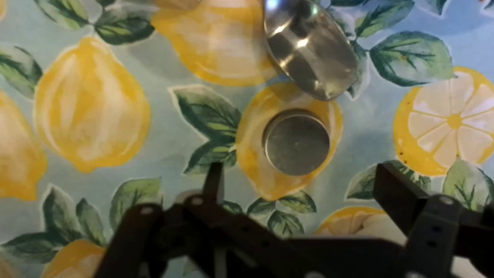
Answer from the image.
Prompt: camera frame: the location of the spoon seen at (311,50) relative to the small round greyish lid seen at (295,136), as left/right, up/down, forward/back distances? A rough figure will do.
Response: right 0 centimetres, up 4 centimetres, back 3 centimetres

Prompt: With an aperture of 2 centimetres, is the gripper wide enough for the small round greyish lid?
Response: no

